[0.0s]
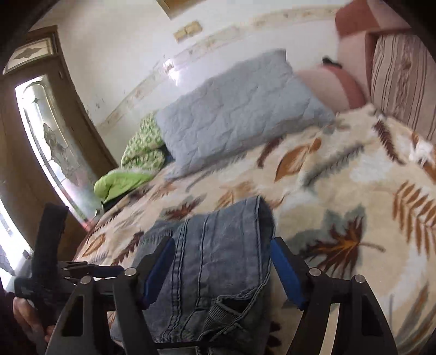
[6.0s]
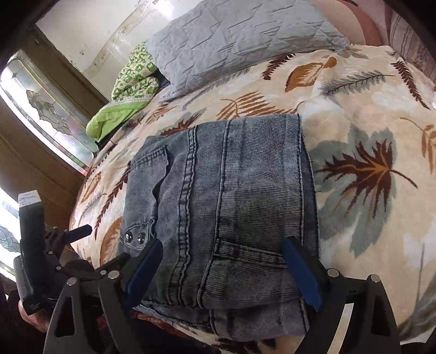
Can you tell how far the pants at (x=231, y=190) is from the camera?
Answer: 0.133 m
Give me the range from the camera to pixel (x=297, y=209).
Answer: 0.117 m
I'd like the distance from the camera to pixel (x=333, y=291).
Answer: 0.053 m
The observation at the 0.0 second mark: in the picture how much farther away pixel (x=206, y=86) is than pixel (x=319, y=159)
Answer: 0.257 m
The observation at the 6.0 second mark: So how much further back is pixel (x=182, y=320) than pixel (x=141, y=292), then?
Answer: 0.037 m
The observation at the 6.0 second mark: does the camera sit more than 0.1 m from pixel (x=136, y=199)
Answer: yes
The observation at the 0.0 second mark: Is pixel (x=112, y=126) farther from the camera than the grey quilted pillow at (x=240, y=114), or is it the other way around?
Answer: pixel (x=112, y=126)
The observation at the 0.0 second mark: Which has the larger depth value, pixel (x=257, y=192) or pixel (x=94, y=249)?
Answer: pixel (x=94, y=249)
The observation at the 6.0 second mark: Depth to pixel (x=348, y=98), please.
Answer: 0.170 m
